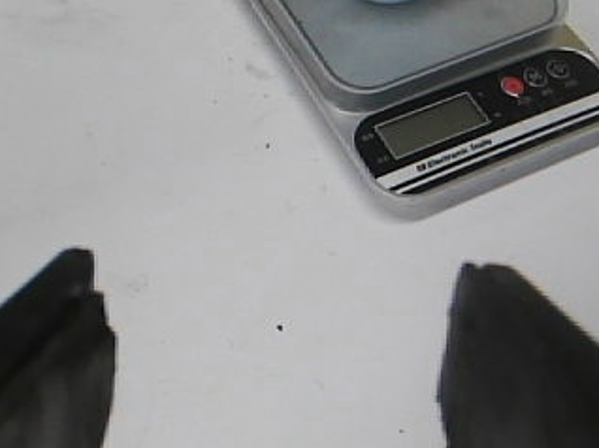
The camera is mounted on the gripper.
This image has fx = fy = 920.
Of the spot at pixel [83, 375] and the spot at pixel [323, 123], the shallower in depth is the spot at pixel [83, 375].
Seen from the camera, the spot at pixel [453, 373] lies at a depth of 12.4 cm.
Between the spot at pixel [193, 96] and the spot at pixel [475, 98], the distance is 14.2 cm.
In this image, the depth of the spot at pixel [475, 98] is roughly 45.2 cm.
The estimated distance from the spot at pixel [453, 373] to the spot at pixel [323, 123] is 34.8 cm.
